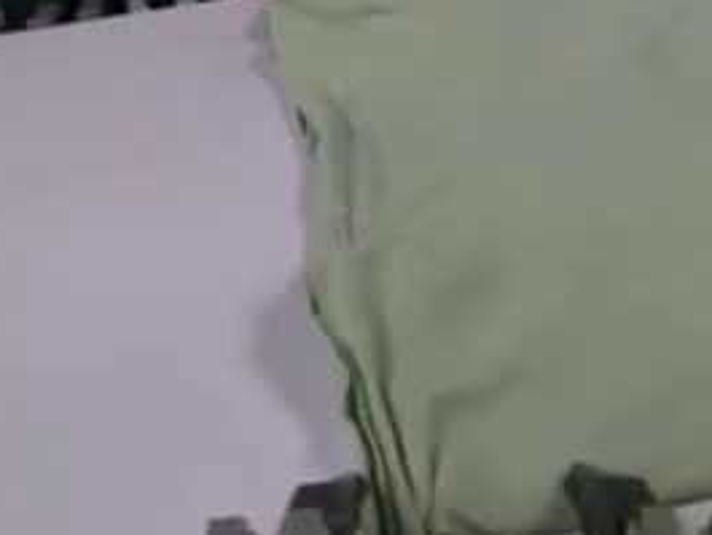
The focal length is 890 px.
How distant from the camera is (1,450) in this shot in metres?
0.29

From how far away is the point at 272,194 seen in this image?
15.85 inches

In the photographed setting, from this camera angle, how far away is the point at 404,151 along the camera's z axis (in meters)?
0.41

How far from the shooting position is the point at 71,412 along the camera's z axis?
303 mm

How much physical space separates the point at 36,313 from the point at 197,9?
1.010ft

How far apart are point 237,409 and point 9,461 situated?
0.07m

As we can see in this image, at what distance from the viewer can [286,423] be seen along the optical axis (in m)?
0.29

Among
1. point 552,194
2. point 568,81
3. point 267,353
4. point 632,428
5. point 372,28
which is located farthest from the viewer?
point 372,28

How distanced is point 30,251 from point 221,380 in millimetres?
131

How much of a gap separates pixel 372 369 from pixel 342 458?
34 mm

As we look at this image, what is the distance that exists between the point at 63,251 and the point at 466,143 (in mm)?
184

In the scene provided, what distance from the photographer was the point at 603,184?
371 millimetres

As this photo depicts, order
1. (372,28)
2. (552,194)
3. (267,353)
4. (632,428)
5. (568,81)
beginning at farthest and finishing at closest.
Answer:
(372,28) > (568,81) > (552,194) > (267,353) > (632,428)

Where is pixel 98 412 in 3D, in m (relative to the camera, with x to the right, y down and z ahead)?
(-0.086, 0.049, 0.302)

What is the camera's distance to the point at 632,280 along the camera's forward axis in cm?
32.0

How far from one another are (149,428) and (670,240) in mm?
203

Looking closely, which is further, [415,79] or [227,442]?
[415,79]

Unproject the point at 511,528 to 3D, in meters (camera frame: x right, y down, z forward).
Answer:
(0.044, 0.074, 0.247)

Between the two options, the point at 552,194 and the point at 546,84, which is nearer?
the point at 552,194

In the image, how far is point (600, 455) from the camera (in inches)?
10.30

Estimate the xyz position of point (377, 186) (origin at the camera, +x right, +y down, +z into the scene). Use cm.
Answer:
(1.0, -3.5, 38.7)

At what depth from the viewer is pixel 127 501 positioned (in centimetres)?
27.0

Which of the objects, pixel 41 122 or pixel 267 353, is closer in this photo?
pixel 267 353
